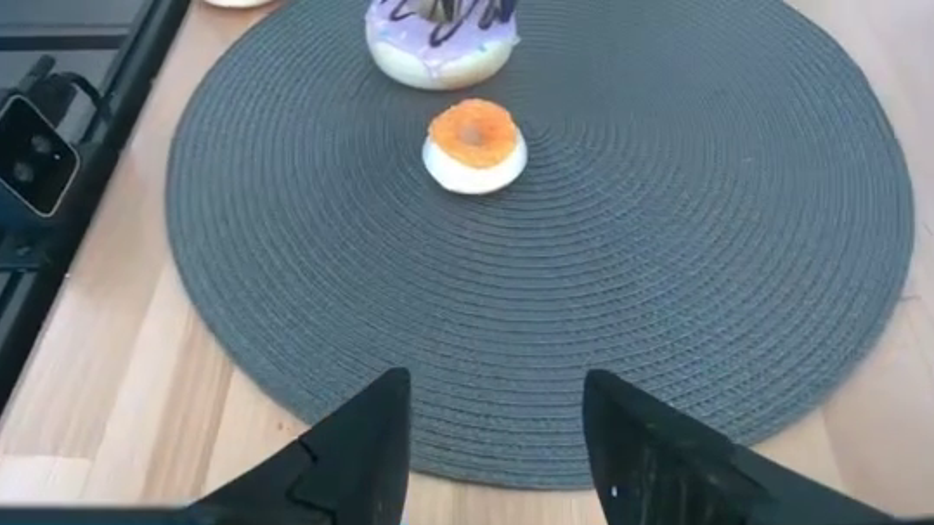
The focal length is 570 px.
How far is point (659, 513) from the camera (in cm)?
7.5
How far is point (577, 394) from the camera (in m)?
0.22
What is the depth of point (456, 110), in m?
0.26
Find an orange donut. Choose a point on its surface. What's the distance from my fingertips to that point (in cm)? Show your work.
Where the fingertips would meet: pixel (505, 408), depth ≈ 10.9 cm
Orange donut: pixel (472, 130), depth ≈ 25.9 cm
Ahead = object depth − fingertip depth = 25.9 − 10.9 = 15.0 cm
Right of the fingertips ≈ -0.1 cm
Down from the fingertips ≈ -10.2 cm
Distance = √(ahead² + right² + down²) = √(15.0² + (-0.1)² + (-10.2)²) = 18.1 cm
